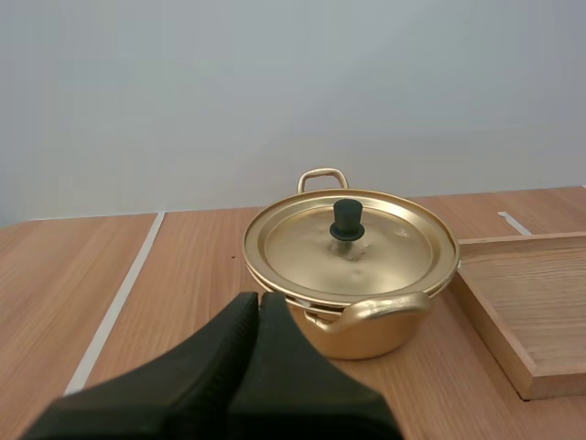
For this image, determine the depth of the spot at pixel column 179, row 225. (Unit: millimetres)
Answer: ~459mm
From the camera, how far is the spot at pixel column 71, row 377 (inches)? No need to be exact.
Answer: ~10in
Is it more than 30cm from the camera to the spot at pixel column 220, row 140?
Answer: Yes
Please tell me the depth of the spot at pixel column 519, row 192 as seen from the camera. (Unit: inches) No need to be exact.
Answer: ~20in
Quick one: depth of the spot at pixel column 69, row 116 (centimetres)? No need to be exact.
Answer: ~42cm
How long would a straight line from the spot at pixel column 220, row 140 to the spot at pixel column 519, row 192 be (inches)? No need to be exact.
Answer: ~17in
